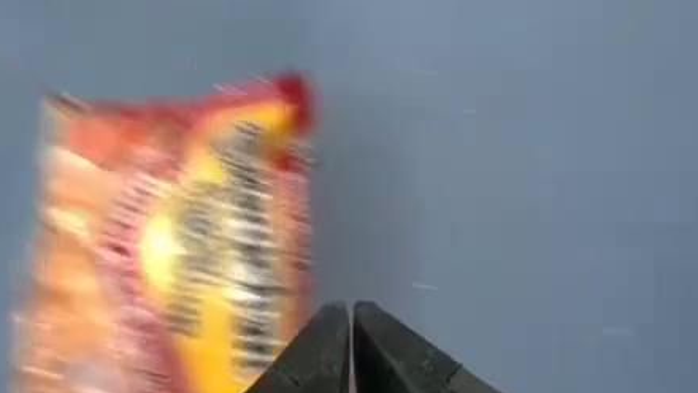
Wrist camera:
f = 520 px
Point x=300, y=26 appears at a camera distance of 282 millimetres.
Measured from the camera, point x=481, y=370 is 195 millimetres away.
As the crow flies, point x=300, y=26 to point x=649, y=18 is 186 millimetres.
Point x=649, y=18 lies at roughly 294 millimetres from the camera.
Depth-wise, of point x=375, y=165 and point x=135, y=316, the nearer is point x=135, y=316.
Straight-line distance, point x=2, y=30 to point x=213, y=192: 195 millimetres.
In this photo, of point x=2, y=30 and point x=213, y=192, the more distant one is point x=2, y=30.
